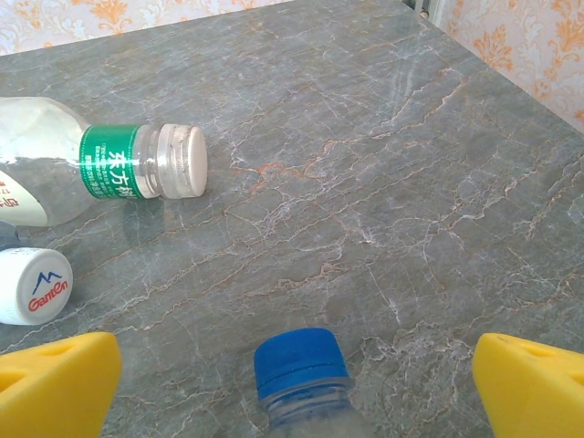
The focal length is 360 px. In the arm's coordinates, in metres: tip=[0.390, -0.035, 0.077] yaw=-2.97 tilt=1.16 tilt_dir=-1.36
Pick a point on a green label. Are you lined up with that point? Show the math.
Green label: at (106, 150)
Going straight down, the gripper lands at: (310, 407)
Gap right in the picture ≈ -0.098 m
Gap up in the picture ≈ 0.108 m
Picture right, in the arm's axes = (cos(yaw), sin(yaw)) = (cos(-2.97), sin(-2.97)) = (-0.985, -0.171)
Picture up, in the arm's axes = (-sin(yaw), cos(yaw)) = (0.171, -0.985)
Move = gap right × picture right + gap up × picture up = -0.098 × (-0.985, -0.171) + 0.108 × (0.171, -0.985) = (0.115, -0.090) m
Target = tip + move = (0.390, -0.035) + (0.115, -0.090) = (0.505, -0.125) m
Distance to move = √(0.115² + (-0.090)²) = 0.146 m
Lined up (within 0.02 m)? 0.146 ≥ 0.02, so no
